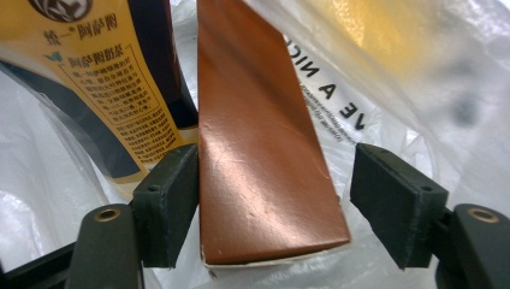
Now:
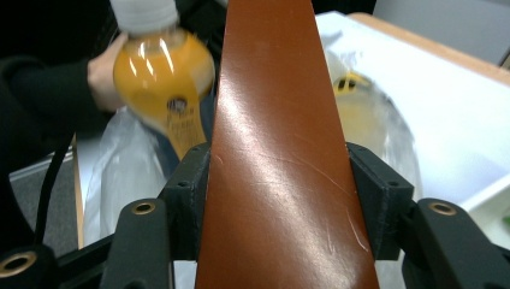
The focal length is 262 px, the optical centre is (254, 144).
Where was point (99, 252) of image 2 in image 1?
on the gripper
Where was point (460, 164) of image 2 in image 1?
out of view
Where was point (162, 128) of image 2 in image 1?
[46, 69]
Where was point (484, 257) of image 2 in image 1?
on the gripper
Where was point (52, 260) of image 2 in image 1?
on the gripper
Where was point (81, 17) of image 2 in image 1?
out of view
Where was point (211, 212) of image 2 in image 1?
moved
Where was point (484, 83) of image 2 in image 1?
out of view
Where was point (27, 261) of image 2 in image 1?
on the gripper
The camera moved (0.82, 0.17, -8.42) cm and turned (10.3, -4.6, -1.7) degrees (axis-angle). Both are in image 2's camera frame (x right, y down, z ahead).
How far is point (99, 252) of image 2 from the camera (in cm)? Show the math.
In image 1: it moves with the camera, so can't triangulate
Depth ≈ 6.4 cm
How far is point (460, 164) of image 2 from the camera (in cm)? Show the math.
In image 1: out of view, so can't triangulate
Depth ≈ 24.6 cm
